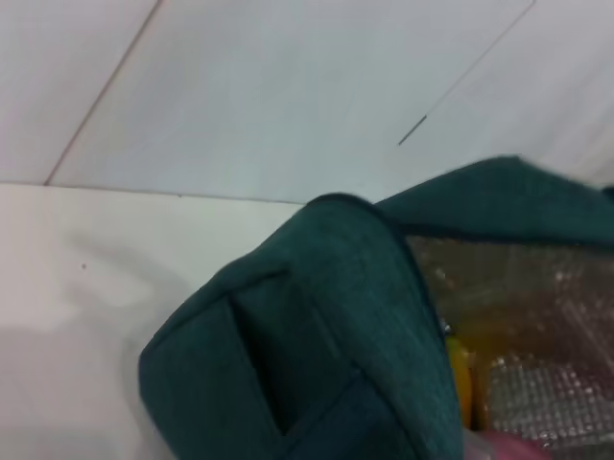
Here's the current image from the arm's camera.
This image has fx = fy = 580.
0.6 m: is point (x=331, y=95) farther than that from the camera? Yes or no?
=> no
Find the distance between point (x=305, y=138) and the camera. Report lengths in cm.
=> 53.0 cm
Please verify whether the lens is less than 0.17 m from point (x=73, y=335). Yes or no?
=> no
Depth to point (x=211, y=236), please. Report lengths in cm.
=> 48.1 cm
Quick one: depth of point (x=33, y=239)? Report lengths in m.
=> 0.352 m
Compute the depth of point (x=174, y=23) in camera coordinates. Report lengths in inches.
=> 13.4 in
